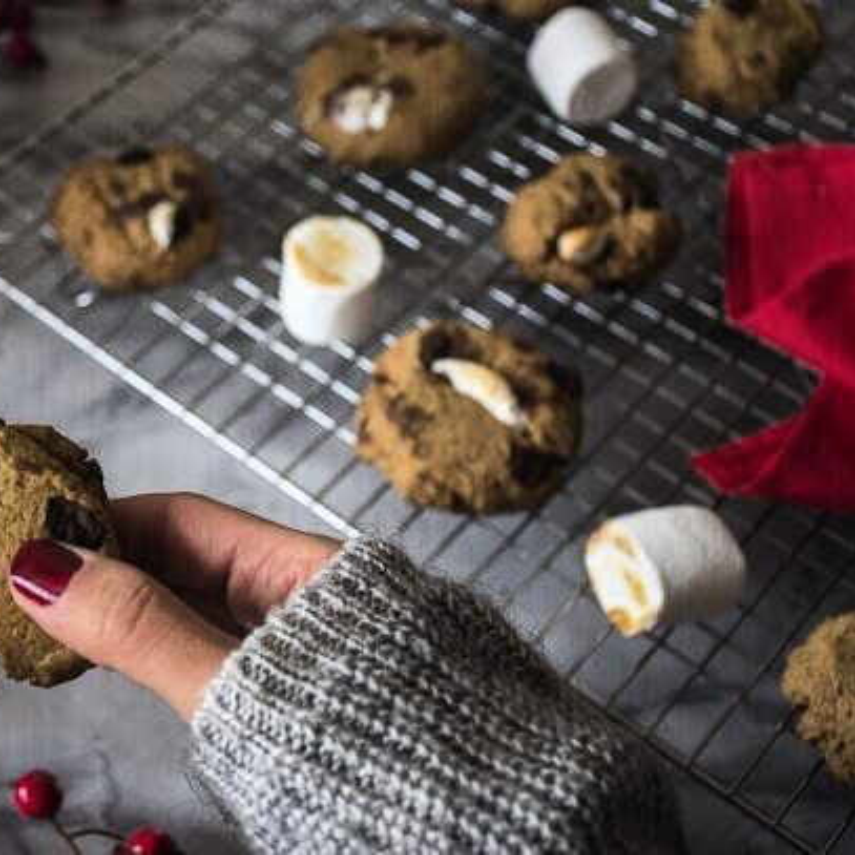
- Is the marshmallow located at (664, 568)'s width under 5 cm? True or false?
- True
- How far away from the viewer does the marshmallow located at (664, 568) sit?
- 436 mm
